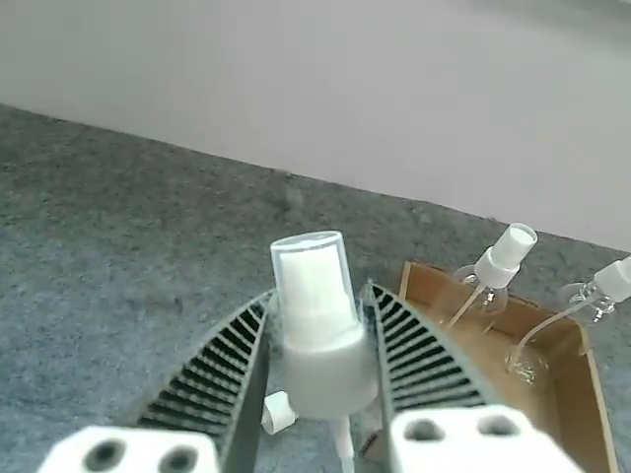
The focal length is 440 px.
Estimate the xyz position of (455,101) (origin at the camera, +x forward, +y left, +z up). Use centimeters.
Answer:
(41.8, -13.1, 12.6)

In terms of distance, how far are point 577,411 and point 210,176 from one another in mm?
378

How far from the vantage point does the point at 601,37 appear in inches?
14.32

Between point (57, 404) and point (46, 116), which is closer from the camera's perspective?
point (57, 404)

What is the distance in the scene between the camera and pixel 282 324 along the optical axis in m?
0.121

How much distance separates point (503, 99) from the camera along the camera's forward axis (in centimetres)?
41.2

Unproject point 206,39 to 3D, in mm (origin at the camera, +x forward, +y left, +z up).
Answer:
(404, 98, 178)

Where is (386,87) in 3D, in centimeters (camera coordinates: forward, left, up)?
(41.6, -6.7, 13.9)

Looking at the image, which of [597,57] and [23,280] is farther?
[597,57]

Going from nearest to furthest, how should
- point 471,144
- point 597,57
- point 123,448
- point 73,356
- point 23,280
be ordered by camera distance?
point 123,448
point 73,356
point 23,280
point 597,57
point 471,144

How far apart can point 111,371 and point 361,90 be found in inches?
12.36

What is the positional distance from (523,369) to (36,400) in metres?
0.352

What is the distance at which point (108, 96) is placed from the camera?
453mm

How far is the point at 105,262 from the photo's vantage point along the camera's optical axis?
35.6cm

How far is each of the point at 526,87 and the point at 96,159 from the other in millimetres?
412

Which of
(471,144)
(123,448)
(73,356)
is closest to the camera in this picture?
(123,448)

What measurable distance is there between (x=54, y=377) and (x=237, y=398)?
250 mm

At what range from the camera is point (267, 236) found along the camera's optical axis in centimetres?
41.5

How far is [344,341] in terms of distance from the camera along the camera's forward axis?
0.382 ft

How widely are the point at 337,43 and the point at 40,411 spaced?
0.355 metres

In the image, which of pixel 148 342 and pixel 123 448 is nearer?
pixel 123 448

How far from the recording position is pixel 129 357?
0.999ft

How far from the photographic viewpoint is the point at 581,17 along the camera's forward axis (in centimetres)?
35.4
